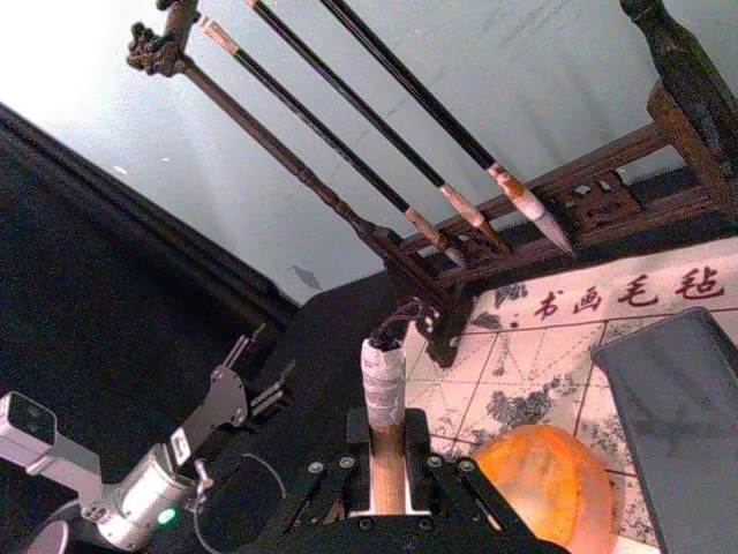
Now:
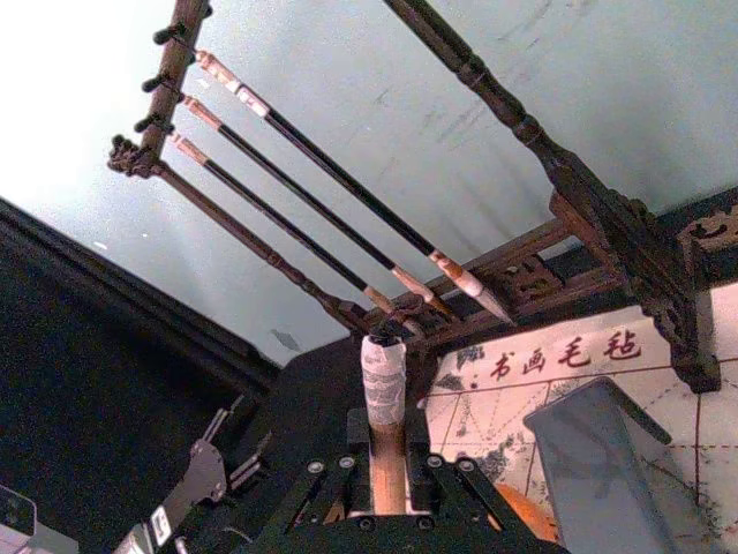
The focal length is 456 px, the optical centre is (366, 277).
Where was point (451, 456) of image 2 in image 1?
[486, 395]
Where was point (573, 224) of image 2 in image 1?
[674, 129]
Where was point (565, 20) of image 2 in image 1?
out of view
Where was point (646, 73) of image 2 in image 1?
out of view
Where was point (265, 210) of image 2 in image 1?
[302, 113]
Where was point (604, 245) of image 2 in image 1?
[714, 153]
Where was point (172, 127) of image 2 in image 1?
[197, 13]
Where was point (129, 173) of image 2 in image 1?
[150, 71]
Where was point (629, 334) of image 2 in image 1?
[709, 271]
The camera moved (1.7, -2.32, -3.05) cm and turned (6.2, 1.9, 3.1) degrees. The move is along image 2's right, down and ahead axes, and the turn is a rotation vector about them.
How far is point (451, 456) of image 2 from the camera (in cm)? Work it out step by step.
Same point in image 1: (486, 395)
Lens distortion: small
Without the rotation = (486, 395) rotated by (-6.2, -1.9, -3.1) degrees = (481, 442)
Shift in x = 481 - 451 = 30 px
Pixels from centre = 481 - 366 = 115 px
Depth = (focal length * move right - pixels from centre * move ahead) / shift = (456 * 1.7 - 115 * (-3.05)) / 30 = (775.2 - (-350.75)) / 30 = 1125.95 / 30 = 37.5 cm
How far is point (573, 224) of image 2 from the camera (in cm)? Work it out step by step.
Same point in image 1: (674, 129)
Lens distortion: small
Without the rotation = (674, 129) rotated by (-6.2, -1.9, -3.1) degrees = (637, 169)
Shift in x = 637 - 573 = 64 px
Pixels from centre = 637 - 366 = 271 px
Depth = (focal length * move right - pixels from centre * move ahead) / shift = (456 * 1.7 - 271 * (-3.05)) / 64 = (775.2 - (-826.55)) / 64 = 1601.75 / 64 = 25.0 cm
